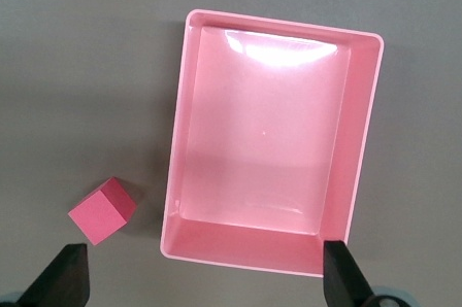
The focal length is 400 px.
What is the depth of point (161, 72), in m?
0.587
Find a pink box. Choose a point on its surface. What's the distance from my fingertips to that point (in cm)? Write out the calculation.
Where the fingertips would meet: at (206, 248), depth ≈ 16.4 cm
Pink box: at (104, 210), depth ≈ 55.3 cm
Forward = object depth - fingertip depth = 55.3 - 16.4 = 38.9 cm
Right of the fingertips ≈ -16.7 cm
Down from the fingertips ≈ 8.9 cm
Distance = √(forward² + right² + down²) = √(38.9² + (-16.7)² + 8.9²) = 43.3 cm
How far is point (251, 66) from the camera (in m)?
0.580
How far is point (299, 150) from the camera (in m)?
0.597
